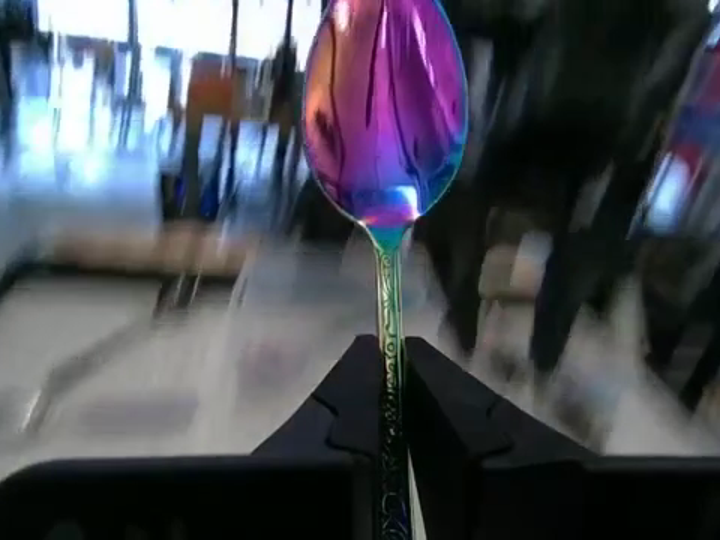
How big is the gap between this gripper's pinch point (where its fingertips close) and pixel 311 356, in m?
0.415

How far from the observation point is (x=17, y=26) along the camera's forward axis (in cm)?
288.9

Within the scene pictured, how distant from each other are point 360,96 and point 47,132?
12.305 feet

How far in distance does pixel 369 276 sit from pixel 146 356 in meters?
0.302

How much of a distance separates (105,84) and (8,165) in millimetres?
779

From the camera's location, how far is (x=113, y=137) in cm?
315.5

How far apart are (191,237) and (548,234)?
546mm

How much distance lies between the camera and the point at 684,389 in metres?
0.762

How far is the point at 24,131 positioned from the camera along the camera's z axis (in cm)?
309.2

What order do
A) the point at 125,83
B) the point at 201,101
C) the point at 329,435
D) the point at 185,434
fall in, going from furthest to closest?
the point at 125,83 → the point at 201,101 → the point at 185,434 → the point at 329,435

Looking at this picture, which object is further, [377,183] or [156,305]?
[156,305]

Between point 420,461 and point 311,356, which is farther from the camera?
point 311,356

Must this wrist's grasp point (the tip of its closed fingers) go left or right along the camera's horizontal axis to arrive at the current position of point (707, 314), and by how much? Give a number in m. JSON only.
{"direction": "right", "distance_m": 0.529}

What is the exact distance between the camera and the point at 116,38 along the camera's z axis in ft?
9.740

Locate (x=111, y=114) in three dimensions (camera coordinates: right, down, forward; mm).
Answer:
(-1617, -1010, 3108)

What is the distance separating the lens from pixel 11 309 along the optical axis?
497 mm

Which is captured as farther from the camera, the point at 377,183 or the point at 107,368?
the point at 107,368

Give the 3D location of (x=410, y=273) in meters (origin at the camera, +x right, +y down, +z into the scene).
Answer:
(0.057, 0.005, 0.564)

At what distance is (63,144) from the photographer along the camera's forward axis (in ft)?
10.306

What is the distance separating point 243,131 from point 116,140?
1504 mm

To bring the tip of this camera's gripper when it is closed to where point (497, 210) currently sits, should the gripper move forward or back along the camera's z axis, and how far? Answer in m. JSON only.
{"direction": "forward", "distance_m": 0.159}

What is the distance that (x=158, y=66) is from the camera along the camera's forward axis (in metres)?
3.030

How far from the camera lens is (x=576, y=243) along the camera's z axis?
0.895 ft

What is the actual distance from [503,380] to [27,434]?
43.8 cm

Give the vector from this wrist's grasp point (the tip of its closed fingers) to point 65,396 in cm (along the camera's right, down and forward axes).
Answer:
(-26.1, 8.9, 29.7)

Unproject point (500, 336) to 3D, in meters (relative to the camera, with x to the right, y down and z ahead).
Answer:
(0.171, 0.082, 0.598)

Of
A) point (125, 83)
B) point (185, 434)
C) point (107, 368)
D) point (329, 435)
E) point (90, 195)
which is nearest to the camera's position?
point (329, 435)
